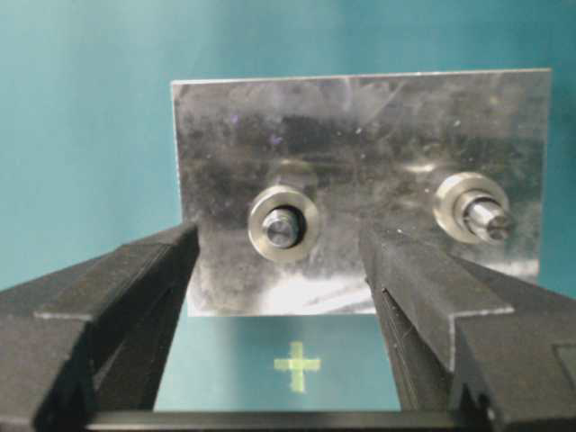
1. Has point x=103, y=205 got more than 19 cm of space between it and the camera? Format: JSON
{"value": true}
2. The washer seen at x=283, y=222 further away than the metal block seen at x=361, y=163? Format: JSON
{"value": false}
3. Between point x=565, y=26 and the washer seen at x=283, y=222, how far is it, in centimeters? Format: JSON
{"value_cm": 15.6}
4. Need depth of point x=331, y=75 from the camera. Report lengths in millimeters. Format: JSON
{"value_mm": 255}
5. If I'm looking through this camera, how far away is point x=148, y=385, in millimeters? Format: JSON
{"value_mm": 121}
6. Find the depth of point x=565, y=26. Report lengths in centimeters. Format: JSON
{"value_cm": 24.6}
